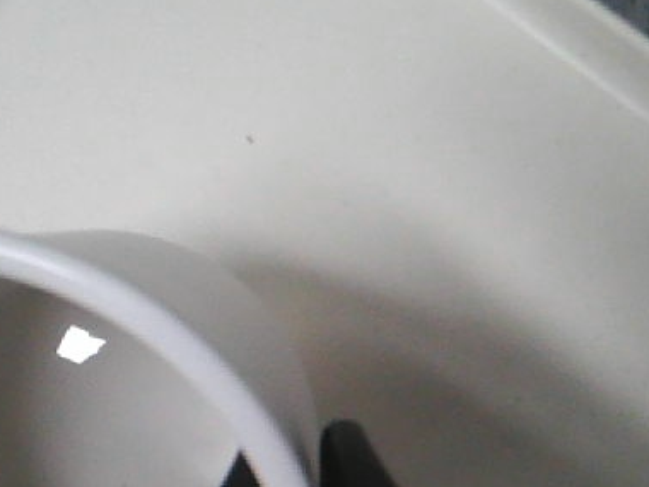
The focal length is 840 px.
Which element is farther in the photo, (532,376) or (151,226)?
(151,226)

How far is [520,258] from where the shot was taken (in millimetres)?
188

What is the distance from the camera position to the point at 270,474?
0.088 meters

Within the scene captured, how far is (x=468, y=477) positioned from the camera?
182 mm

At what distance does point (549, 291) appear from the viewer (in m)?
0.186

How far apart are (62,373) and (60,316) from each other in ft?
0.037

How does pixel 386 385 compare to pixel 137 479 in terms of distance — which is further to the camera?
pixel 386 385

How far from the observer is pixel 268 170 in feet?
0.670

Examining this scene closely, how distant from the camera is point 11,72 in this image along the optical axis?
224 millimetres

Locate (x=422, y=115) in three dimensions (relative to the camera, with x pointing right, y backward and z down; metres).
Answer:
(0.023, -0.198, -0.030)

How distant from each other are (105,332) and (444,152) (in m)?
0.087

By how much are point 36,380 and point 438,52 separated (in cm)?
11.6

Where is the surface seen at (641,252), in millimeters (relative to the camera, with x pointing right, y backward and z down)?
(67, -183, 2)

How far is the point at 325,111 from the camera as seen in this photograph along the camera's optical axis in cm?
20.4

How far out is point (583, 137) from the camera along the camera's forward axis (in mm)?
189

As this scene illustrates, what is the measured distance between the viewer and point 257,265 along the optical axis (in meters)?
0.201

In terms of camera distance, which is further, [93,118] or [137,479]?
[93,118]

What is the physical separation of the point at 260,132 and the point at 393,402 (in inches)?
2.85

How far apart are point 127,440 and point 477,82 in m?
0.111

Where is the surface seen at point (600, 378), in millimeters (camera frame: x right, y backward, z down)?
(58, -180, 29)

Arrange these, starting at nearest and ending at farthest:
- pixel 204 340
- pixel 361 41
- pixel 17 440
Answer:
1. pixel 204 340
2. pixel 17 440
3. pixel 361 41

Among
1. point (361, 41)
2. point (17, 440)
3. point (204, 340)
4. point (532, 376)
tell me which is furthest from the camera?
point (361, 41)
